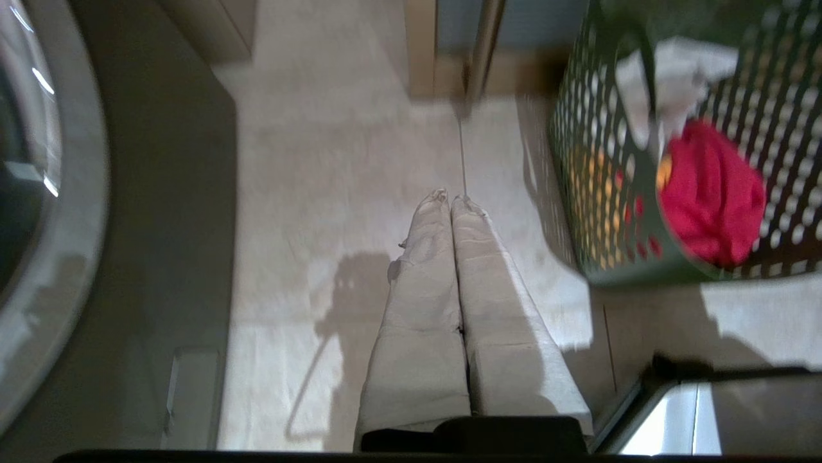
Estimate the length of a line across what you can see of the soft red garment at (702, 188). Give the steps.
Actual size ≈ 16.0 cm
Endpoints: (671, 157), (754, 240)
Apparent size = sqrt((754 - 671)^2 + (240 - 157)^2) = 117 px
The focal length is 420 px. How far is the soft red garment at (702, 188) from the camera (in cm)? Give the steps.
Depth = focal length * actual size / apparent size = 420 * 16.0 / 117 = 57.4 cm
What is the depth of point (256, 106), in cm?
80.9
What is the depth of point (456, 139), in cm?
78.1
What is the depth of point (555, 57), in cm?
69.1
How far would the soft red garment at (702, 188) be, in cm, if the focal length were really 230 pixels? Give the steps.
Depth = focal length * actual size / apparent size = 230 * 16.0 / 117 = 31.5 cm
